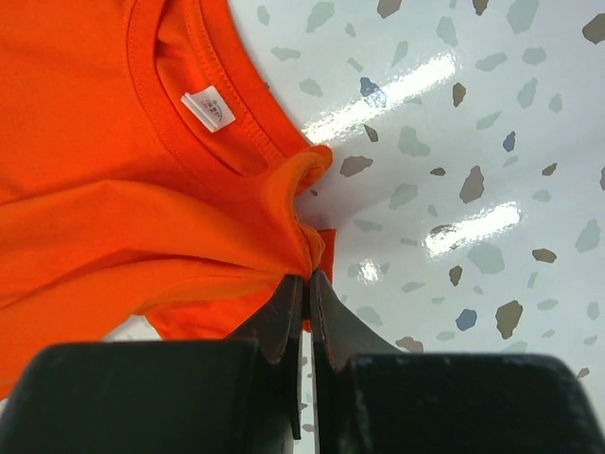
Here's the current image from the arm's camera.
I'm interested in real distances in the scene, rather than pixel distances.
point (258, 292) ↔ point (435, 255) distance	11.6 centimetres
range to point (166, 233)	24.7 centimetres
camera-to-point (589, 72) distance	20.0 centimetres
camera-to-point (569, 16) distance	19.6 centimetres
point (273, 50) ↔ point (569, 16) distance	16.5 centimetres
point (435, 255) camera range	23.8 centimetres
